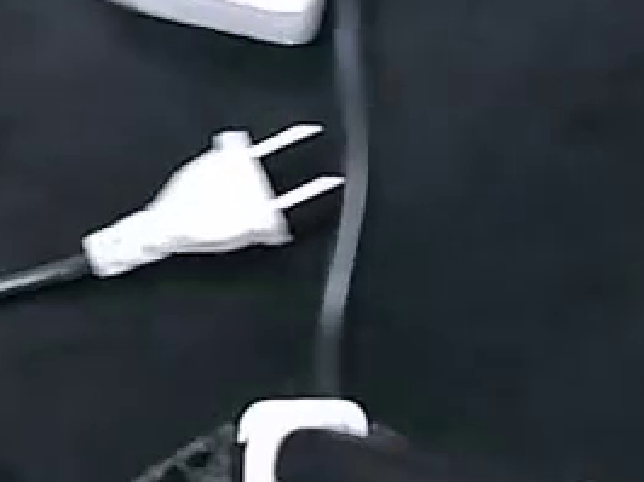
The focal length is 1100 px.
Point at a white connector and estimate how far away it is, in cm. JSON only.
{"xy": [216, 207], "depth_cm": 22.7}
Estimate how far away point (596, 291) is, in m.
0.236
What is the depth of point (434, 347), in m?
0.233
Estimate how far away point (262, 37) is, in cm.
24.0
